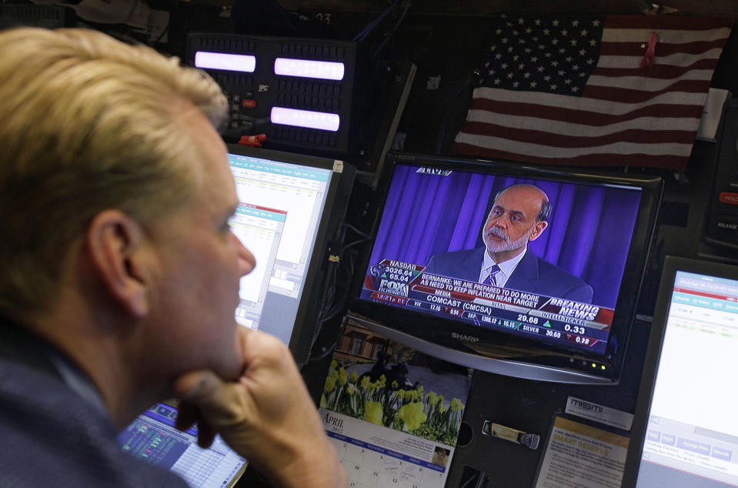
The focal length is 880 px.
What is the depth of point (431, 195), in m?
1.678
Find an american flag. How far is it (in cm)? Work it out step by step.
Location: (594, 90)
Edges: (469, 108), (712, 71)
Size in the image = √((712 - 469)² + (108 - 71)²) = 246 px
Actual size ≈ 48.1 cm
Depth = focal length × actual size / size in the image = 880 × 48.1 / 246 = 172.1 cm
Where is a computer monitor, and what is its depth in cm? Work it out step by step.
Location: (532, 296)
Edges: (368, 259), (640, 278)
Size in the image = √((640 - 368)² + (278 - 259)²) = 273 px
Actual size ≈ 48.8 cm
Depth = focal length × actual size / size in the image = 880 × 48.8 / 273 = 157.3 cm
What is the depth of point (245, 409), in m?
1.237
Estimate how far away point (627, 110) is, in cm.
168.5
